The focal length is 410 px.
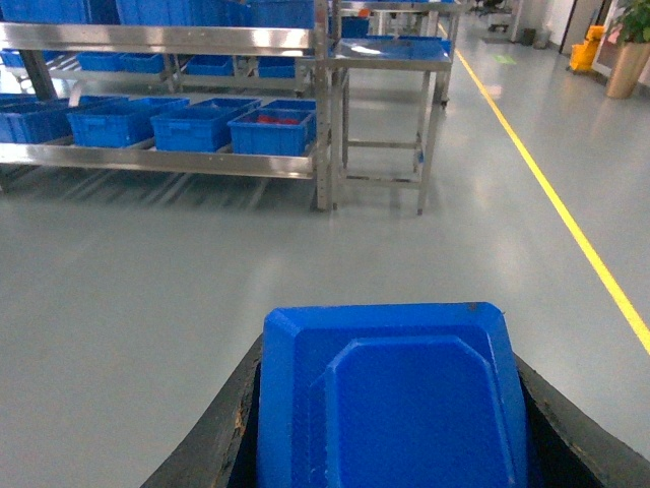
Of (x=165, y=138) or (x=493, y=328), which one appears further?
(x=165, y=138)

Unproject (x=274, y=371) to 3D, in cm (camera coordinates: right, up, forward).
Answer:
(-1.0, -2.0, 7.0)

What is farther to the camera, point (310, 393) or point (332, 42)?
point (332, 42)

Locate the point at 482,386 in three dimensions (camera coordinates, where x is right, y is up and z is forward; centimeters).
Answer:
(2.5, -2.2, 6.8)

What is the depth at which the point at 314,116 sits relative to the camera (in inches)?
84.47

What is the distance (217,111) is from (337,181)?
80.9 cm

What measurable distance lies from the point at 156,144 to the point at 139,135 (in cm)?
20.8

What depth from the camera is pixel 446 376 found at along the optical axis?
68mm

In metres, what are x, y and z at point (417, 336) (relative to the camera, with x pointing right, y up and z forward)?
(0.014, -0.014, 0.070)

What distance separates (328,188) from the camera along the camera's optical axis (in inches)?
88.54

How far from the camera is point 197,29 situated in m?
1.643

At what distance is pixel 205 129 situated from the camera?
6.459 ft

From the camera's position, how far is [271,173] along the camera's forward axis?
1.978m

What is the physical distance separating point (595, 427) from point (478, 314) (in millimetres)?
27

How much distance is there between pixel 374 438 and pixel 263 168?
6.512 ft

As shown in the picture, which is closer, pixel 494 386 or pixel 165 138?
pixel 494 386

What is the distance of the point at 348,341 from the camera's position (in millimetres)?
69

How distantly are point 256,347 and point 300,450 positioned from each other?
1.05 inches

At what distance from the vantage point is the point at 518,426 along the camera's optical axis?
0.069m

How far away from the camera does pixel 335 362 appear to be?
0.221ft
